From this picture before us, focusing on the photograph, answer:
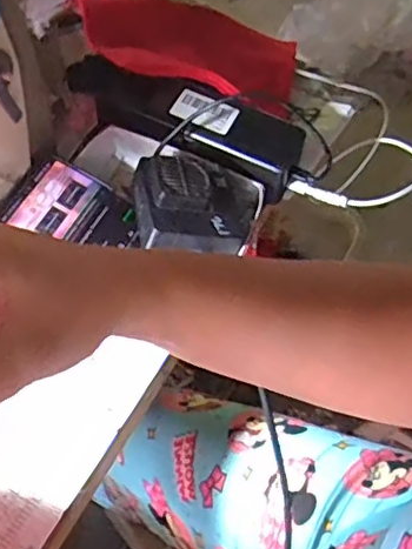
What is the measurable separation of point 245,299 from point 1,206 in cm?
25.0

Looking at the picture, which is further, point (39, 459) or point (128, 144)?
point (128, 144)

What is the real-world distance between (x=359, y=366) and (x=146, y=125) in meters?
0.29

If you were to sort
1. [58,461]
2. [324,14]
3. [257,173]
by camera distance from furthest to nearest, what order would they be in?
[324,14] → [257,173] → [58,461]

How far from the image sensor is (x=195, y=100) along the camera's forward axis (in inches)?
21.17

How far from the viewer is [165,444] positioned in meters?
0.60

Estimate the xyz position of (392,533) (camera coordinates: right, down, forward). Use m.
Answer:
(0.081, 0.112, 0.282)

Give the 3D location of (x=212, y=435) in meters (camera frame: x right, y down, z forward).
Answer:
(0.006, 0.142, 0.581)

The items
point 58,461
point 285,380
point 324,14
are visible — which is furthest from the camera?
point 324,14

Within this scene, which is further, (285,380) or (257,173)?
(257,173)

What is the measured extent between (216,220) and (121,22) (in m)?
0.22

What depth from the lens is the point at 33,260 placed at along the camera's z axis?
10.26 inches

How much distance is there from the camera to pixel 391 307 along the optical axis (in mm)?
334

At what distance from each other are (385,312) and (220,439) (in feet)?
0.94

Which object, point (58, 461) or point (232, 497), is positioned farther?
point (232, 497)

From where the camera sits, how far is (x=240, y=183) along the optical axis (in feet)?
1.74

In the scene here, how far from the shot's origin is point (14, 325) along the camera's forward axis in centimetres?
24.8

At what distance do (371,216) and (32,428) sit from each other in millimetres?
870

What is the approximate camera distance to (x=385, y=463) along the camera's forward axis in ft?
1.73

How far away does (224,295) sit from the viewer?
1.007ft

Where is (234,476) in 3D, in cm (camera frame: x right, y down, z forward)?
(2.5, 17.0, 55.1)

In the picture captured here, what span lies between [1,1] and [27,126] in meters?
0.09

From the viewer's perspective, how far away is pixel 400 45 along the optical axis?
1.73 metres
